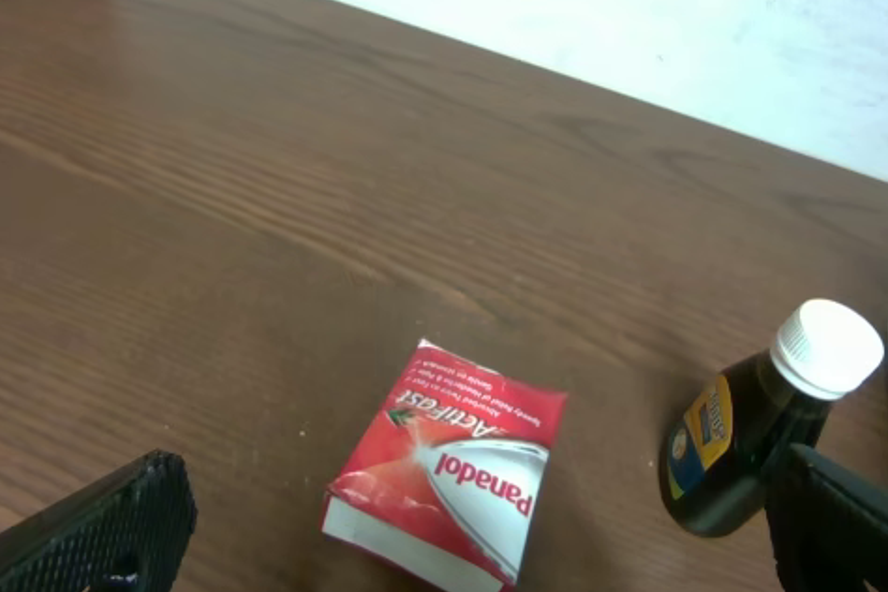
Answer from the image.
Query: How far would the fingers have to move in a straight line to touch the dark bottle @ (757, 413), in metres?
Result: 0.169 m away.
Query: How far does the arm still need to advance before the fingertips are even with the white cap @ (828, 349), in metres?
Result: Approx. 0.099 m.
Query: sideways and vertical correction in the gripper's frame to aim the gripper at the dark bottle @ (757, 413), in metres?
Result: The alignment correction needed for the dark bottle @ (757, 413) in the gripper's frame is 0.108 m right and 0.075 m down.
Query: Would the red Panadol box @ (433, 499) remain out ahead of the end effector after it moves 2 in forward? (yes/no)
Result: Yes
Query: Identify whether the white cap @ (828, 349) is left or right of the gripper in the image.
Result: Right, as far as I can tell.
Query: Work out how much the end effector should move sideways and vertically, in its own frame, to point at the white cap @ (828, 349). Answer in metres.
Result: The in-plane displacement from the gripper axis to the white cap @ (828, 349) amounts to 0.122 m right and 0.042 m down.
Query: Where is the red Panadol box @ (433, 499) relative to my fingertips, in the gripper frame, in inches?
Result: In the end effector's own frame, reaching the red Panadol box @ (433, 499) takes a move of 0.4 in left, 3.8 in down and 3.4 in forward.
